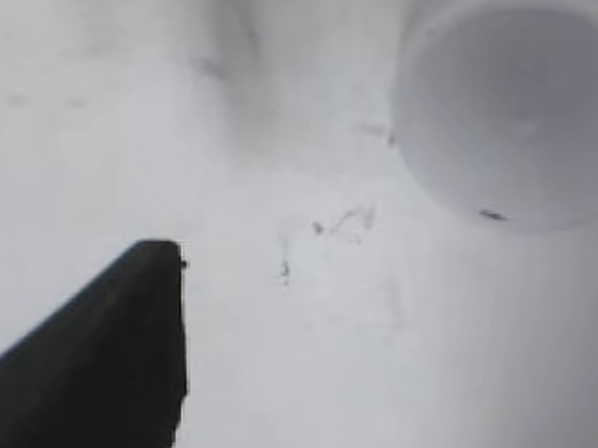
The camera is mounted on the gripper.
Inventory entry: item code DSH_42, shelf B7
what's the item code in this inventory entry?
The item code is DSH_42.

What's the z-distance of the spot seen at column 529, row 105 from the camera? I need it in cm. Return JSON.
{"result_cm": 12.4}

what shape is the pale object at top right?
It's round.

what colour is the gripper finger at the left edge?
The gripper finger is black.

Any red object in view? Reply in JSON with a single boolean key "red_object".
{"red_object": false}

